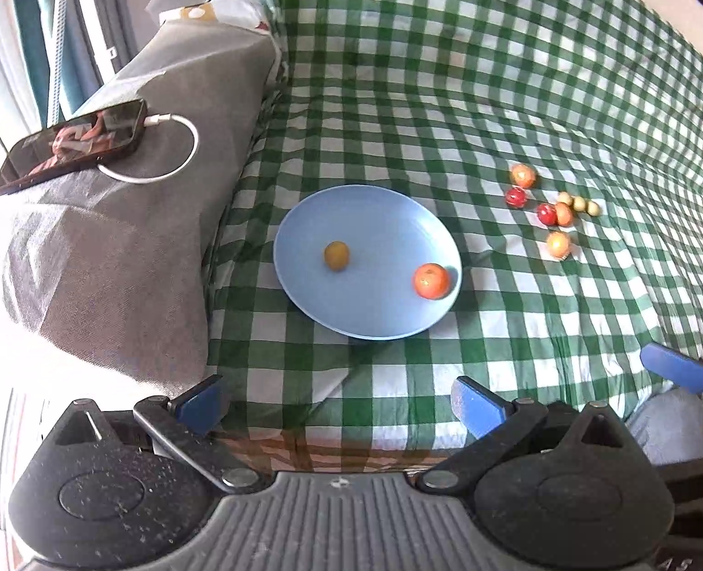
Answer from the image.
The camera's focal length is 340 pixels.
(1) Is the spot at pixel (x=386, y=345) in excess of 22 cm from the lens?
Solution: yes
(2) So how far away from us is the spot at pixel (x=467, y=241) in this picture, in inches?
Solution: 15.9
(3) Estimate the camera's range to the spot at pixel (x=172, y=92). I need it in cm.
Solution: 26.6
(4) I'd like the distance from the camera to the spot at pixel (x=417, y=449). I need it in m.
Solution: 0.285
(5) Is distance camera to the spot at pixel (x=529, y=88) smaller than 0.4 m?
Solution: no
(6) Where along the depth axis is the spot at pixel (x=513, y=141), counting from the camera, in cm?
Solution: 54.1
